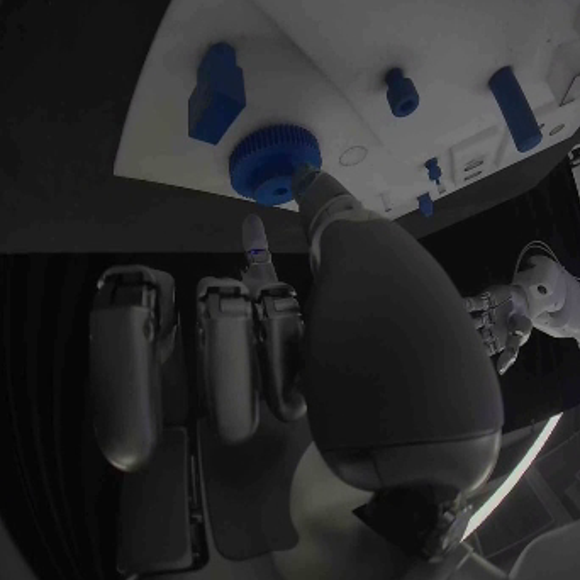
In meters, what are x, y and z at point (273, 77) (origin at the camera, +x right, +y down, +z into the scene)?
(-0.009, -0.075, 0.083)

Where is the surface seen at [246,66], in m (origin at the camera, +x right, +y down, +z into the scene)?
(-0.020, -0.073, 0.075)

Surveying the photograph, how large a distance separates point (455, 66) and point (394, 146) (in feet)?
0.21

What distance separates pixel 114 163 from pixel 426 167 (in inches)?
10.42

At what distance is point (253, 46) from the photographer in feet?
0.22

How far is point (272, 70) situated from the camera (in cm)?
7.9

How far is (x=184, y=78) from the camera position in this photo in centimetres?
7.2

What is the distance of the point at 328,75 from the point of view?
0.236 ft

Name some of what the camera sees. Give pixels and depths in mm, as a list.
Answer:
- small blue block [217,89]: 59 mm

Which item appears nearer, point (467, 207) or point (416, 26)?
point (416, 26)

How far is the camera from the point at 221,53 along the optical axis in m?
0.06

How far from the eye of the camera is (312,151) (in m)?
0.12

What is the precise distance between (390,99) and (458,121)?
0.08m

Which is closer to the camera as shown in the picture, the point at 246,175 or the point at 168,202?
the point at 246,175

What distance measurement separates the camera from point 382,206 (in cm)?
28.2

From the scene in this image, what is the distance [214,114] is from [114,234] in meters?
0.18

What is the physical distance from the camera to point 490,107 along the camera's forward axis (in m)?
0.09

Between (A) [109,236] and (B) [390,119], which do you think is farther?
(A) [109,236]
